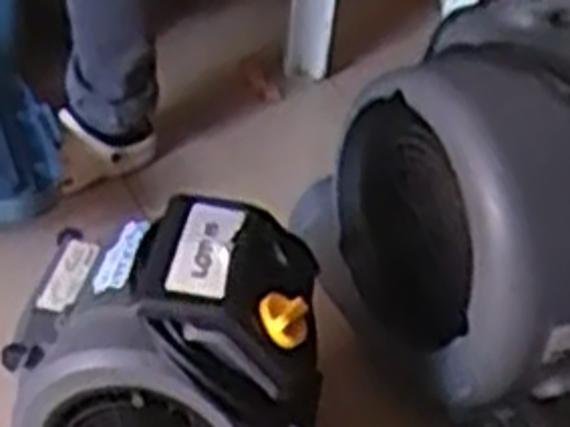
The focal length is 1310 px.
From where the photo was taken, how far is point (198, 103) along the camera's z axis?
194.8 centimetres

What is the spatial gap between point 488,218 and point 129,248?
335 mm

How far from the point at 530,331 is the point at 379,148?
24.6cm

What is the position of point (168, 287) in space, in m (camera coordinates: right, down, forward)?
(-0.097, 0.061, 1.091)

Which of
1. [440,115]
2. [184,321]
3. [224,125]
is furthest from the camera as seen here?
[224,125]

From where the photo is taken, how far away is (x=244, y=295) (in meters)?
1.113

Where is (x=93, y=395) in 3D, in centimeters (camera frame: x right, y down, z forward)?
(-16.1, 15.4, 110.0)

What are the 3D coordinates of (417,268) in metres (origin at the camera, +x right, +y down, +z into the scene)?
(0.137, 0.057, 1.387)

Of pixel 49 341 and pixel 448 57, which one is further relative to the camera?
pixel 448 57

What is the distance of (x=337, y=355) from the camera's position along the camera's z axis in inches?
57.14

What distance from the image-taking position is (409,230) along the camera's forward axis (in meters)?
1.376

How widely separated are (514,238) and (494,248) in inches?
0.81

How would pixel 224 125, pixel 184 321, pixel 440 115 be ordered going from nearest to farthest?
pixel 184 321 < pixel 440 115 < pixel 224 125

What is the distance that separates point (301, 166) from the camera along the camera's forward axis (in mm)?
1907

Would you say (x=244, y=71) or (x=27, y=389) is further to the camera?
(x=244, y=71)

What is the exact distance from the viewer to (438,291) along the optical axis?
53.26 inches

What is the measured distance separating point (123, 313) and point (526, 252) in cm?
39.2

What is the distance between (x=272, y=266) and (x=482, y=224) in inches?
8.50

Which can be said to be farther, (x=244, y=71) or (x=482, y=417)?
(x=244, y=71)

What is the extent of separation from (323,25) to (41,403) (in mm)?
1111

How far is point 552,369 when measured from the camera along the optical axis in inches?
50.18

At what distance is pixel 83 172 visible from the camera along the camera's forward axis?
67.60 inches

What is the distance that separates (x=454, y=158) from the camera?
1250mm
